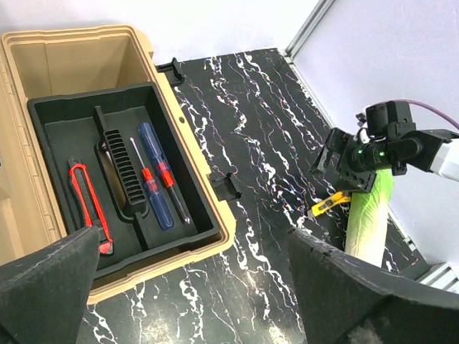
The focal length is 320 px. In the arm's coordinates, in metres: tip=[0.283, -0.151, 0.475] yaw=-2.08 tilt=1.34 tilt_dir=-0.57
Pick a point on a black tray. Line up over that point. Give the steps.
Black tray: pixel (66, 130)
Spot straight below the gripper: (115, 318)
Error right in the image ≈ -0.121 m
Error up in the image ≈ 0.268 m
Image right, in the arm's axes = (cos(yaw), sin(yaw)) = (cos(-2.08), sin(-2.08)) = (-0.487, -0.873)
Image up, in the arm's axes = (-sin(yaw), cos(yaw)) = (0.873, -0.487)
Move = error right · image right + error up · image up = -0.121 · (-0.487, -0.873) + 0.268 · (0.873, -0.487) = (0.293, -0.025) m
Goal = tip + move = (0.283, -0.151) + (0.293, -0.025) = (0.576, -0.176) m
Distance to move = √(0.293² + (-0.025)²) = 0.294 m
Lined up before moving (within 0.02 m)? 0.294 ≥ 0.02, so no
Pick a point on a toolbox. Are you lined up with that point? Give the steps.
Toolbox: pixel (18, 101)
Spot straight below the gripper: (115, 318)
Error right in the image ≈ -0.186 m
Error up in the image ≈ 0.272 m
Image right, in the arm's axes = (cos(yaw), sin(yaw)) = (cos(-2.08), sin(-2.08)) = (-0.487, -0.873)
Image up, in the arm's axes = (-sin(yaw), cos(yaw)) = (0.873, -0.487)
Move = error right · image right + error up · image up = -0.186 · (-0.487, -0.873) + 0.272 · (0.873, -0.487) = (0.328, 0.030) m
Goal = tip + move = (0.283, -0.151) + (0.328, 0.030) = (0.611, -0.121) m
Distance to move = √(0.328² + 0.030²) = 0.329 m
Lined up (within 0.02 m)? 0.329 ≥ 0.02, so no
